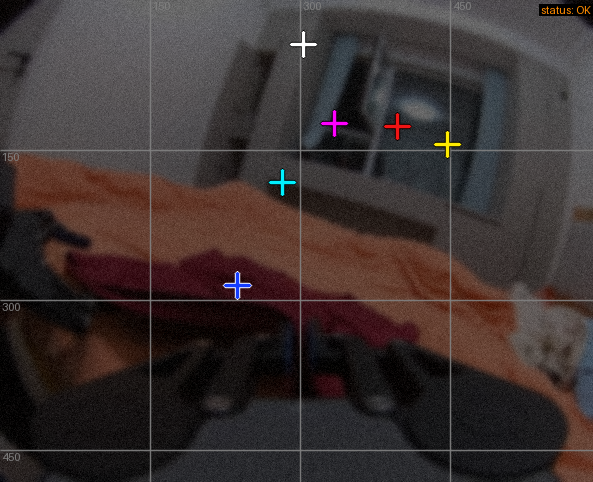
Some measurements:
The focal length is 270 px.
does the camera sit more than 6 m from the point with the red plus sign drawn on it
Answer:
no
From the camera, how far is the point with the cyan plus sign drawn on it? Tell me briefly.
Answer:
Close to 2.20 m.
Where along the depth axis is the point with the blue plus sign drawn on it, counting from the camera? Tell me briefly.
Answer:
I'd say 0.53 m.
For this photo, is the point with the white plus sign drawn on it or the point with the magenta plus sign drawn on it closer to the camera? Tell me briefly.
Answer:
Closer: the point with the white plus sign drawn on it
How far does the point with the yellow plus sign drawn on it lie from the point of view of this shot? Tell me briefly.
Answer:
Somewhere near 2.35 m.
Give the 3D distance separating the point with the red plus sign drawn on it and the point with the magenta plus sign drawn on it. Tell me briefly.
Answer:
Roughly 0.67 m in a straight line.
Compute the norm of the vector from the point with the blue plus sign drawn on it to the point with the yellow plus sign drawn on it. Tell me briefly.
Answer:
About 2.72 m apart.
